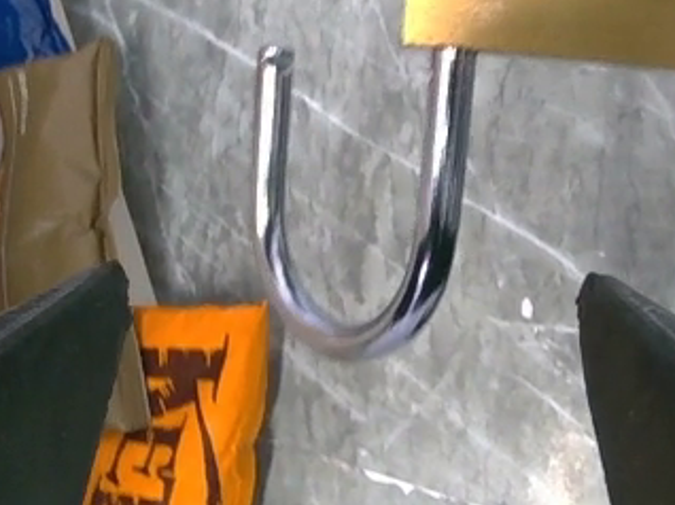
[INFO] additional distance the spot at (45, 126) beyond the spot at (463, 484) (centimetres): 5.7
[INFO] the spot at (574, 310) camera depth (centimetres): 33.7
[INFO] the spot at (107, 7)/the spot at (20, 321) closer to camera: spot at (20, 321)
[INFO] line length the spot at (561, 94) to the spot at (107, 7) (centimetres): 27.2
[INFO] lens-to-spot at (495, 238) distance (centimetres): 35.6
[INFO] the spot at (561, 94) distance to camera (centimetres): 35.0
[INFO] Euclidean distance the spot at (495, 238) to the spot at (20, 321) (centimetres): 26.5
